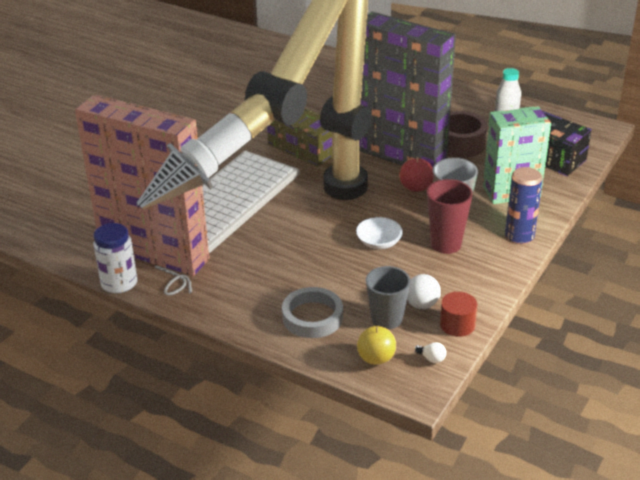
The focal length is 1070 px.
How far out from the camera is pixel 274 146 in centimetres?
215.0

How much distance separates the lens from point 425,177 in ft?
6.513

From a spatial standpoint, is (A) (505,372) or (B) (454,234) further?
(A) (505,372)

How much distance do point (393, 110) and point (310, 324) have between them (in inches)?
20.80

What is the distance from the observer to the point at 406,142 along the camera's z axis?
2.053 metres

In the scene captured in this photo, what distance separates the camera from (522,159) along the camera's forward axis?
1.937m

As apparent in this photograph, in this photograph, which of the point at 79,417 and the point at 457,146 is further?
the point at 79,417

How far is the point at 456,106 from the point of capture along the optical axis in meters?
2.268

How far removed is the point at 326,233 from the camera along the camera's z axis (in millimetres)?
1923

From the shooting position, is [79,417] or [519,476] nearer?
[519,476]

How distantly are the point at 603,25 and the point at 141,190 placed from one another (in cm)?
264.4

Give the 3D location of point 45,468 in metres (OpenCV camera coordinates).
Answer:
(-0.603, 0.502, 2.345)

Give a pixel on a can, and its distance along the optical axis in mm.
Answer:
[523, 205], 1834 mm

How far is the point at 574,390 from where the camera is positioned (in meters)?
2.506

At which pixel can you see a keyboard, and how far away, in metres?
(241, 193), 2.002 metres

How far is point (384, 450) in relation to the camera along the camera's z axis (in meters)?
2.370

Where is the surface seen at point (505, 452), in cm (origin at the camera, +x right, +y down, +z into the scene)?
(41.0, 47.0, 236.0)

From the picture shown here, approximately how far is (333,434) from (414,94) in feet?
2.760

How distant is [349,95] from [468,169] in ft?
0.825
